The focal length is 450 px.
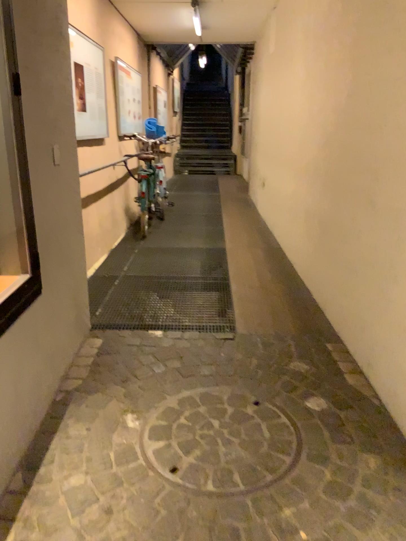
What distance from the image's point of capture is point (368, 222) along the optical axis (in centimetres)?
232

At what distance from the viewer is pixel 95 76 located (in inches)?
159

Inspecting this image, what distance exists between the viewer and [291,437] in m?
1.85

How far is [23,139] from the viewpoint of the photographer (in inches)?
67.2

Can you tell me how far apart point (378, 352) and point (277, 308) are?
1.07 metres

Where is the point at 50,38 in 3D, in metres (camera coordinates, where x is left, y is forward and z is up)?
(0.63, 1.87, 0.95)

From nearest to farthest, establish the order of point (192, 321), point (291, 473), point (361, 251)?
1. point (291, 473)
2. point (361, 251)
3. point (192, 321)

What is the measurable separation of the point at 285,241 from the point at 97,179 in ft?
6.51

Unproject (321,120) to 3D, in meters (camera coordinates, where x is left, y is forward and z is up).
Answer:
(-0.87, 3.29, 1.06)

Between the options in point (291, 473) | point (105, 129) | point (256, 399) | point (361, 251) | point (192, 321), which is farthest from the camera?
point (105, 129)

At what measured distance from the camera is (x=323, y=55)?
10.7 ft

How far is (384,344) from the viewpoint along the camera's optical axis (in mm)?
2098

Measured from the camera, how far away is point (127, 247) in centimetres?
478

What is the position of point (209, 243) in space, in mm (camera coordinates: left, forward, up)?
(-80, 4965, 238)

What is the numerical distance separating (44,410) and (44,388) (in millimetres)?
97

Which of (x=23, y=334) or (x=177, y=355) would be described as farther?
(x=177, y=355)

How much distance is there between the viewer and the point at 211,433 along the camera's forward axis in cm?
187

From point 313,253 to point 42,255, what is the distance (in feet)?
7.25

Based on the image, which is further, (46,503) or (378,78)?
(378,78)

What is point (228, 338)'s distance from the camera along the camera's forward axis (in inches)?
108

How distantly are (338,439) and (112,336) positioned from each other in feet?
4.74

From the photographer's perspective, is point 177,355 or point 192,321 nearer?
point 177,355

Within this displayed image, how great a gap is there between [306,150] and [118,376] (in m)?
2.49
